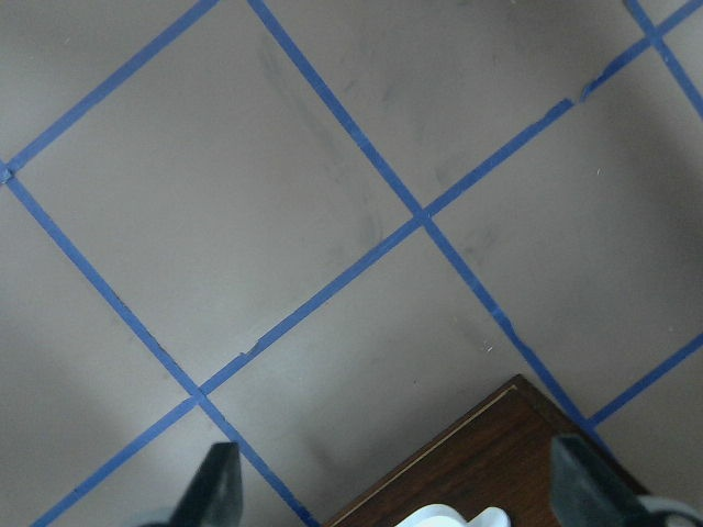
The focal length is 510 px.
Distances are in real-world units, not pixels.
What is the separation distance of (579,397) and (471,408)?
97 millimetres

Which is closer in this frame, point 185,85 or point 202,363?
point 185,85

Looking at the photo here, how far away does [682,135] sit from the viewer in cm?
42.4

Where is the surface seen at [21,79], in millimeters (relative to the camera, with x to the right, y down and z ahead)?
(-267, -144, 401)

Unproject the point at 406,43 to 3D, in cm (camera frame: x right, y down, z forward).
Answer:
(3.9, -17.4, 40.7)

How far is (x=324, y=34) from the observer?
0.40m

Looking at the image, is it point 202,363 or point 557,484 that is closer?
point 557,484

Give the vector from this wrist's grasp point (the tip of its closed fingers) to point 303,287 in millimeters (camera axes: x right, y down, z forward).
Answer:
(-56, -37, 269)

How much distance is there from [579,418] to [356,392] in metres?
0.20

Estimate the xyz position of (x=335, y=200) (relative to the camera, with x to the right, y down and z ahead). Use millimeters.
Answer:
(-18, -50, 421)

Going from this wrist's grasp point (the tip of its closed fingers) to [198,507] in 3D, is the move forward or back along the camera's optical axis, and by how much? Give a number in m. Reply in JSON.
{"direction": "back", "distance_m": 0.049}

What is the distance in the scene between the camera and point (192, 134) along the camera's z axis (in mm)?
410

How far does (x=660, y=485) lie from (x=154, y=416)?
0.46 meters

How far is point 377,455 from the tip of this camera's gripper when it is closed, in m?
0.31

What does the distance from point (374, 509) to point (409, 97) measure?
0.34 metres

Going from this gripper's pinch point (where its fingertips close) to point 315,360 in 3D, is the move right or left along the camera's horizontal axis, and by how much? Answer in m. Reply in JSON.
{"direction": "left", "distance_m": 0.047}

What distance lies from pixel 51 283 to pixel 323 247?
229mm

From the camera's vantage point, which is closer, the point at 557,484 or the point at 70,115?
the point at 557,484

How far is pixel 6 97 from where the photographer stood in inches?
15.83

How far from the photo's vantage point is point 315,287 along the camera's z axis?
1.408 feet

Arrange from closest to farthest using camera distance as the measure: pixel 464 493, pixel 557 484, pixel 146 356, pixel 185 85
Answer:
1. pixel 557 484
2. pixel 464 493
3. pixel 185 85
4. pixel 146 356

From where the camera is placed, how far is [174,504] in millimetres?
449

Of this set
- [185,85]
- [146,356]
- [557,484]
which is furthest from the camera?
[146,356]

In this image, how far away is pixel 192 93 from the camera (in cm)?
40.7

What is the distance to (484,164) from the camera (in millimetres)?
422

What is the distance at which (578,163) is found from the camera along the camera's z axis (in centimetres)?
42.4

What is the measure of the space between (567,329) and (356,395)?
0.630ft
